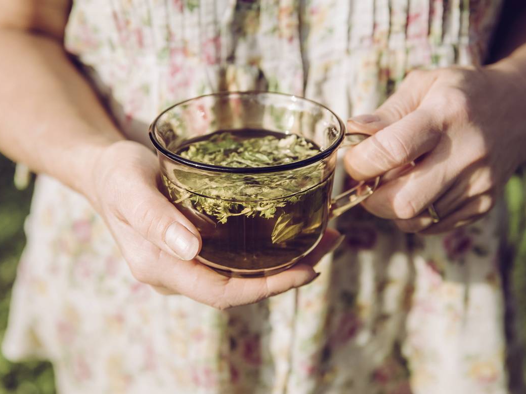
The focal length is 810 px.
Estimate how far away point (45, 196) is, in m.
0.530
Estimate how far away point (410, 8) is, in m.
0.451
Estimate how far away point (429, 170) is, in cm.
41.3
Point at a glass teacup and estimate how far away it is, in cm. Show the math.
Pixel: (254, 195)
Opposite edges: (162, 113), (323, 230)
Apparent span = sqrt((323 - 162)**2 + (230 - 113)**2) = 199 px
Actual span ~ 9.4 cm
Depth = focal length * actual span / apparent span = 810 * 9.4 / 199 = 38.3 cm
